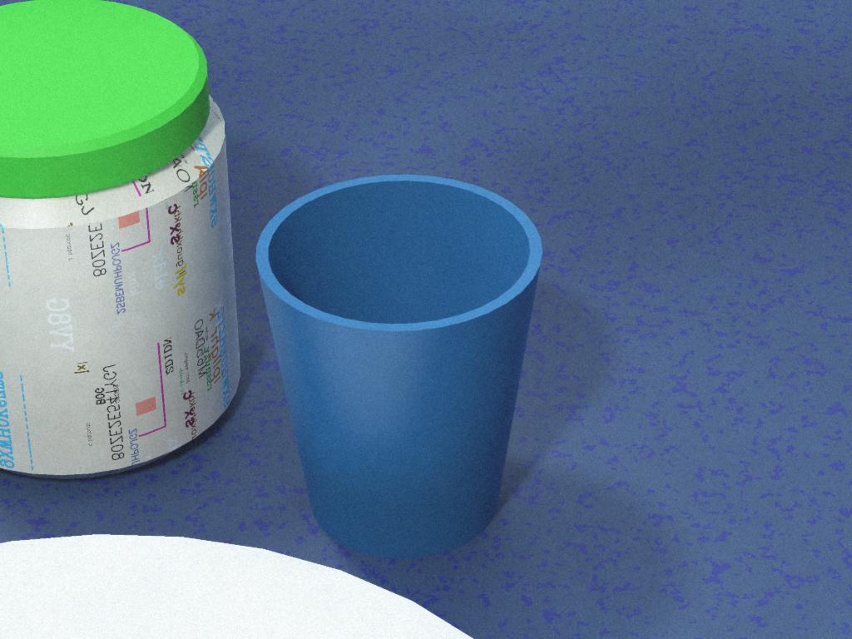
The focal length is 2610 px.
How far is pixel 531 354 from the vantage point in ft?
2.401

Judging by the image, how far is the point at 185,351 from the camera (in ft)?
2.214

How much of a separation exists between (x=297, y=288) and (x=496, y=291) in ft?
0.165

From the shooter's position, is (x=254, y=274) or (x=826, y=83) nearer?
(x=254, y=274)

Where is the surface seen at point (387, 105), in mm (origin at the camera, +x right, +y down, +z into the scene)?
(-13, -69, 847)

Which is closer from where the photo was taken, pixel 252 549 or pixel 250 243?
pixel 252 549

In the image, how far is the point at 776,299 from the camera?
29.64 inches

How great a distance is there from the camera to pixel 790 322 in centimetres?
74.3

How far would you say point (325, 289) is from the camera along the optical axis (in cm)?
66.7

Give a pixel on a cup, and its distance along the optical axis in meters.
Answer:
(401, 388), 0.619 meters

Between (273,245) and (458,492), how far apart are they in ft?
0.252

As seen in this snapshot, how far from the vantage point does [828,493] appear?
2.227ft

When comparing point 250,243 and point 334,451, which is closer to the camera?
point 334,451

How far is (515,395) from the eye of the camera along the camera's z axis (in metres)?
0.650

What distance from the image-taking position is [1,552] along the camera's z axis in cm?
63.4

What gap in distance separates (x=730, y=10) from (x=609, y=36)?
0.151 ft

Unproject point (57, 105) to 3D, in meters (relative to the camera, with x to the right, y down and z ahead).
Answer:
(-0.091, -0.053, 0.645)

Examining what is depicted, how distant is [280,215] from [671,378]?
0.438 feet
